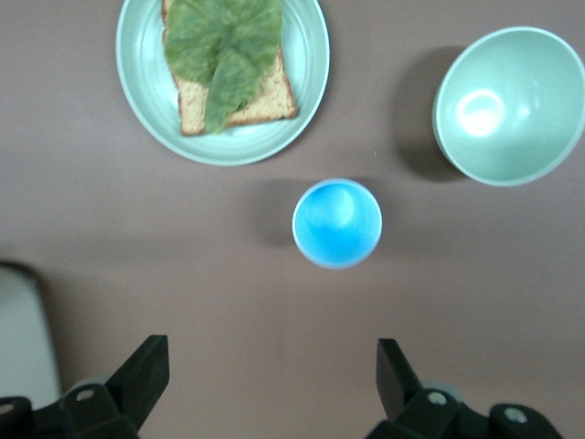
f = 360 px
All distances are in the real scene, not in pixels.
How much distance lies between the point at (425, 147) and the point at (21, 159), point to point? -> 42.9 cm
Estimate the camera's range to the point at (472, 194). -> 38.6 cm
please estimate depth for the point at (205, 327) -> 41.7 cm
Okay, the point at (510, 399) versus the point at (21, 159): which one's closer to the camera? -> the point at (21, 159)
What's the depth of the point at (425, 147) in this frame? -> 37.4 cm
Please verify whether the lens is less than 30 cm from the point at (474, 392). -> no
